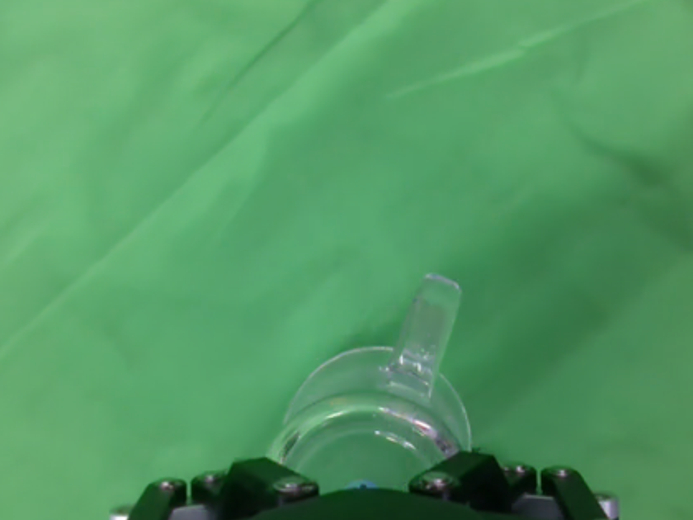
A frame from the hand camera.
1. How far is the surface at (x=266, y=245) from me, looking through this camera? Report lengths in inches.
That's 13.7 in.
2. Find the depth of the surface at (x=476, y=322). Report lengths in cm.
Maybe 41.1 cm.
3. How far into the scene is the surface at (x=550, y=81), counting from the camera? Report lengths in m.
Estimated at 0.350 m.
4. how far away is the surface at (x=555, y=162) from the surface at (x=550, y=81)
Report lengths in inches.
I'd say 1.7 in.
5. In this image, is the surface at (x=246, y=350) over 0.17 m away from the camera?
yes
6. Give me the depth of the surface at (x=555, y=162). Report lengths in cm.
About 37.5 cm.
